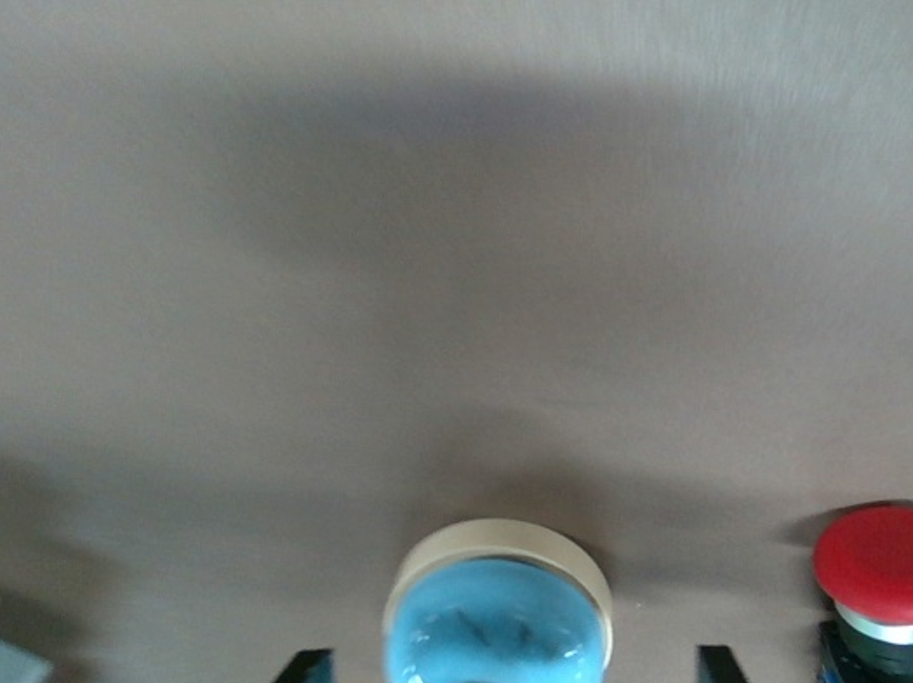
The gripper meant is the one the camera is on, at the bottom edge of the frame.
- Am I supposed to move up or down in my camera frame to point at the red push button @ (903, 626)? Format: JSON
- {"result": "up"}
- How far laterally do the gripper fingers have to travel to be aligned with the red push button @ (903, 626)? Give it in cm. Format: JSON Positive means right.
- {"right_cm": 9.0}
